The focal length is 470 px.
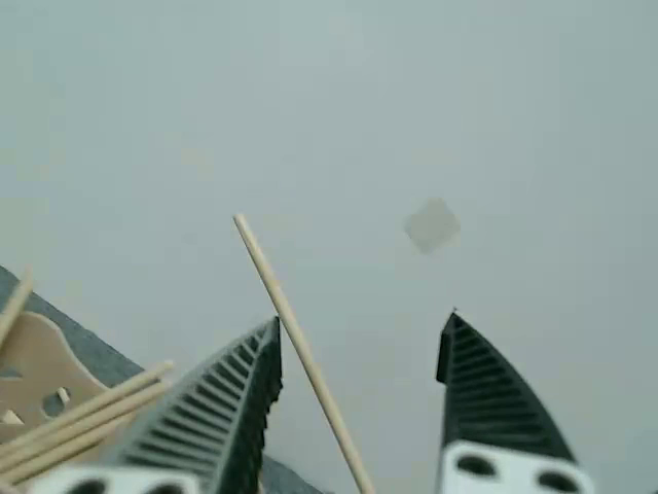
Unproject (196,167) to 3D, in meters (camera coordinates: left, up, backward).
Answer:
(0.114, 0.069, -0.435)

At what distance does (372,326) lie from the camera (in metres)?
0.465

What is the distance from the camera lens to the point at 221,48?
0.420 meters

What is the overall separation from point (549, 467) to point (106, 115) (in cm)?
44.6

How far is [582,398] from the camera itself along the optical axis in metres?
0.485

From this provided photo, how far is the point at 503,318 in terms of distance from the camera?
1.541 ft

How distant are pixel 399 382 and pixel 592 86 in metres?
0.338

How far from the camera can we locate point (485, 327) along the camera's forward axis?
1.543 ft

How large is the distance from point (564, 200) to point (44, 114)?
49.2 cm

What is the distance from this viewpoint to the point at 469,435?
0.086 m

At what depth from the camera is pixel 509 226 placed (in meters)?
0.457

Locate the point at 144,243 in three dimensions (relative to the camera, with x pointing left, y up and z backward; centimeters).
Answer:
(16.5, -0.2, -44.2)

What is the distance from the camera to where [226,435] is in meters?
0.082

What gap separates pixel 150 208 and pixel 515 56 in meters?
0.366

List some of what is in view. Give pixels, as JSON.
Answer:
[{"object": "chopstick", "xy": [299, 351]}]
